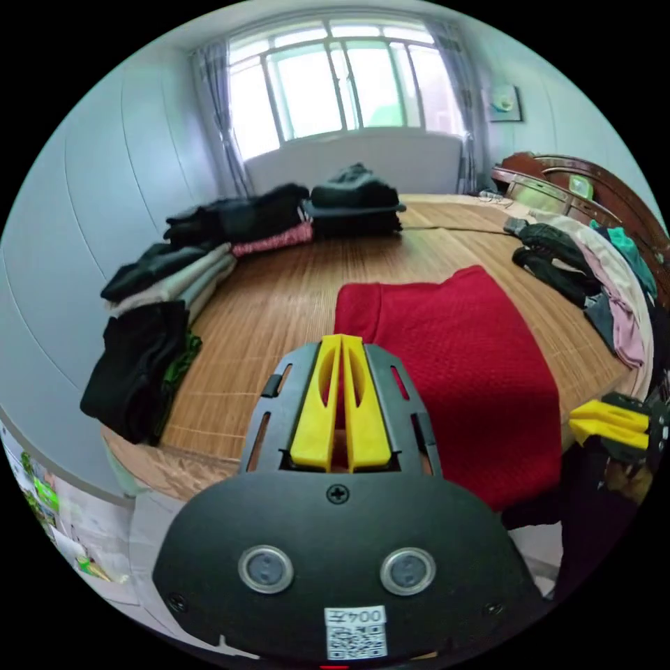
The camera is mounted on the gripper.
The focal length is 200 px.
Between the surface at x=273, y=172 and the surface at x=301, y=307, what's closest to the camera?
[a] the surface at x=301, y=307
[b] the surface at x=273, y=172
[a]
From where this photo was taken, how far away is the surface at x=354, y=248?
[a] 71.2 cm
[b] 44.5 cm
[a]
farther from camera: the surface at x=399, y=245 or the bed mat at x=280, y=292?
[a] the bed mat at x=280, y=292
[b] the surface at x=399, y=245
[b]
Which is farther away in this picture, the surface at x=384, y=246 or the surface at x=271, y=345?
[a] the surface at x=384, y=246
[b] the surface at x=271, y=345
[a]
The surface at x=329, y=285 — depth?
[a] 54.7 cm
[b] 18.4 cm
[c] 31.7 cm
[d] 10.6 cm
[a]
